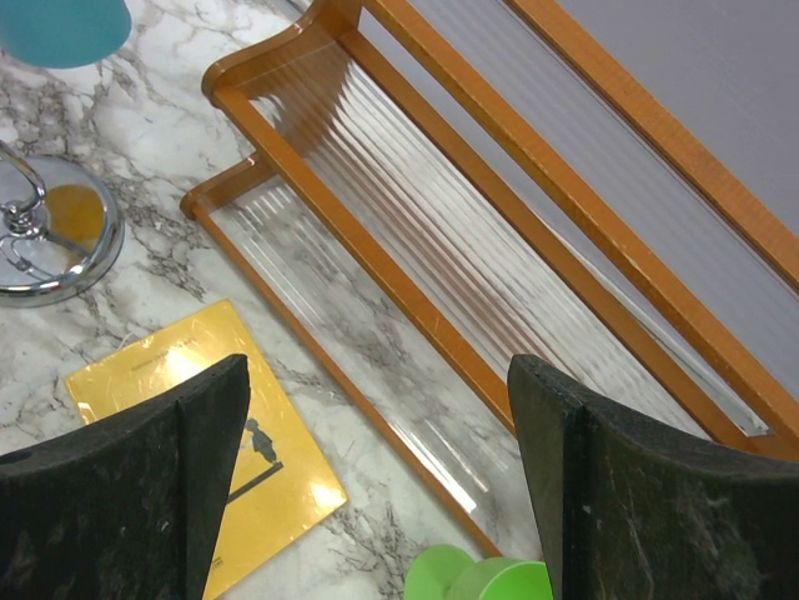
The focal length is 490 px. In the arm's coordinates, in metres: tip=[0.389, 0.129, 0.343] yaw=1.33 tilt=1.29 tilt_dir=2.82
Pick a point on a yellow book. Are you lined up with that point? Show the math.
Yellow book: at (287, 488)
Where the gripper would land if lowered vertically: (297, 460)
Offset right in the image ≈ -0.007 m
Offset up in the image ≈ -0.023 m
Image right, in the arm's axes = (cos(yaw), sin(yaw)) = (cos(1.33), sin(1.33)) = (0.238, 0.971)
Image up, in the arm's axes = (-sin(yaw), cos(yaw)) = (-0.971, 0.238)
Move = offset right × image right + offset up × image up = -0.007 × (0.238, 0.971) + (-0.023) × (-0.971, 0.238) = (0.021, -0.012) m
Target = tip + move = (0.389, 0.129) + (0.021, -0.012) = (0.410, 0.117) m
Distance to move = √(0.021² + (-0.012)²) = 0.024 m
Lined up (within 0.02 m)? 0.024 ≥ 0.02, so no
